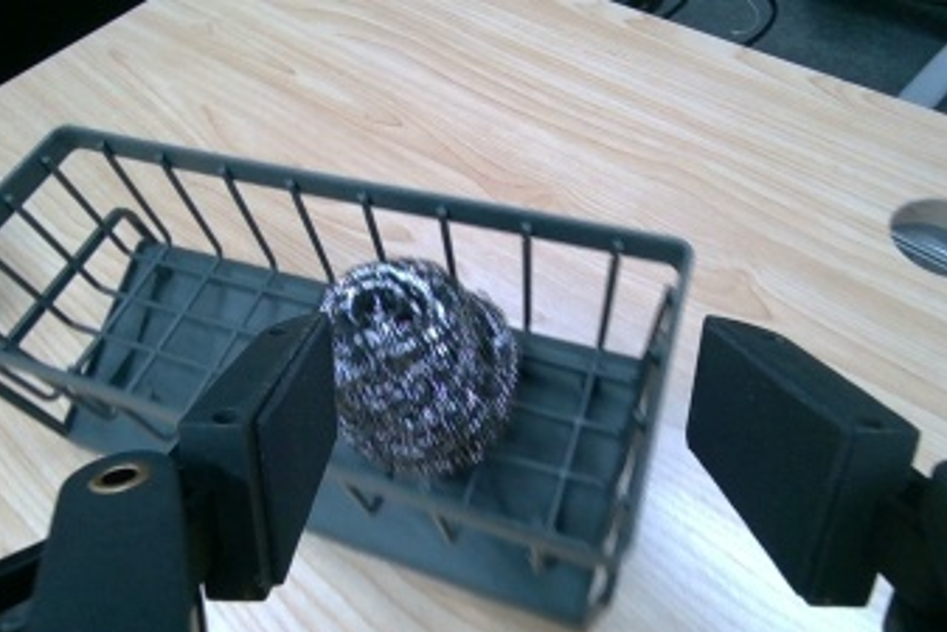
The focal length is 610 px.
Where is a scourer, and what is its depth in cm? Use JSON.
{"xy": [422, 360], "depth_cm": 16.3}
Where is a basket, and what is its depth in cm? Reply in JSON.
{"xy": [431, 209], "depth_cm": 19.0}
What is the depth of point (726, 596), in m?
0.212
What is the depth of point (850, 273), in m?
0.280
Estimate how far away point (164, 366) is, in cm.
25.5
